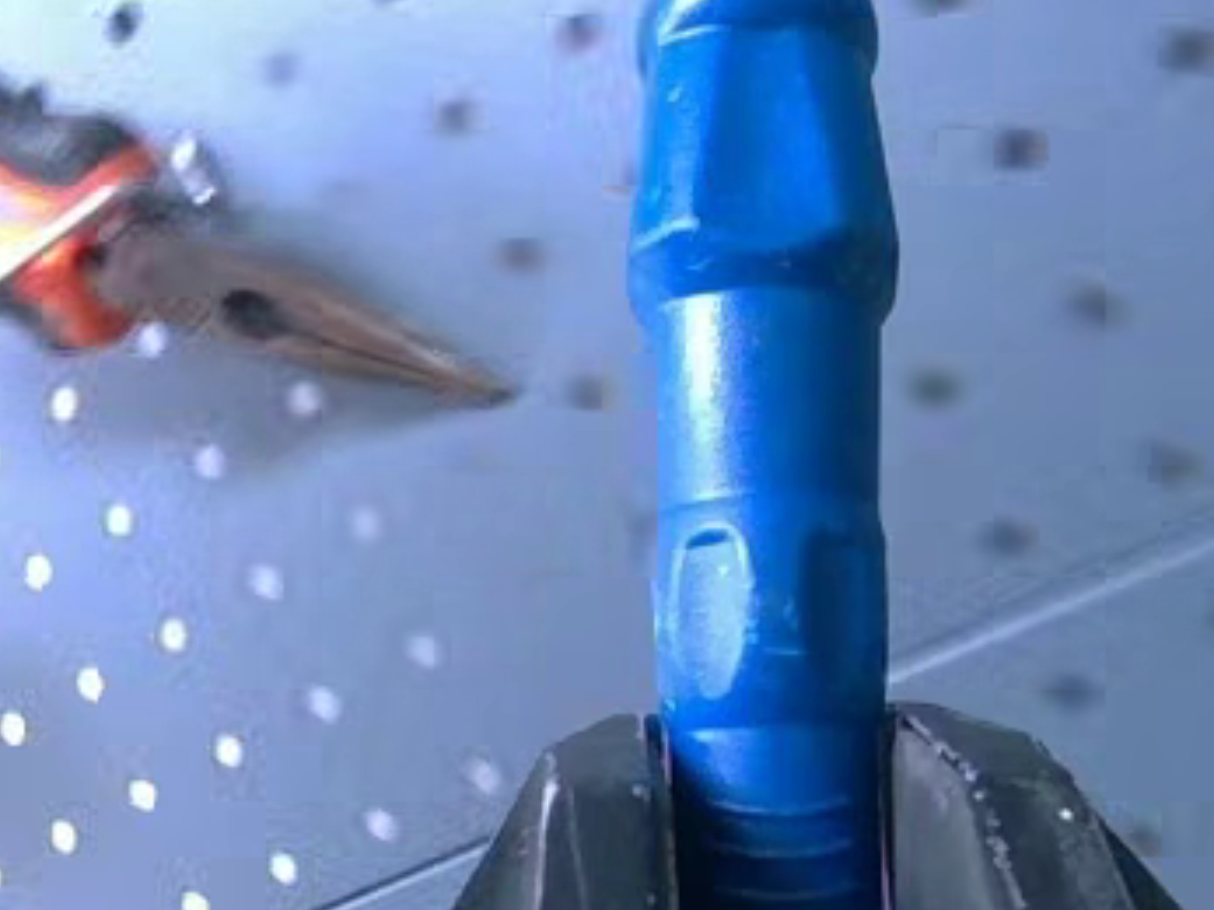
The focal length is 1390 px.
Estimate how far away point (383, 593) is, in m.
0.240
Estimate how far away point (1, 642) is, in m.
0.280
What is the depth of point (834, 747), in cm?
9.5
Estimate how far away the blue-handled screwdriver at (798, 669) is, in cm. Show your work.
Actual size ≈ 1.6 cm
Edge pixels: (661, 670), (885, 669)
Size in pixels = sqrt((885 - 661)^2 + (670 - 669)^2) = 224 px
Depth = focal length * actual size / size in pixels = 1390 * 1.6 / 224 = 9.9 cm
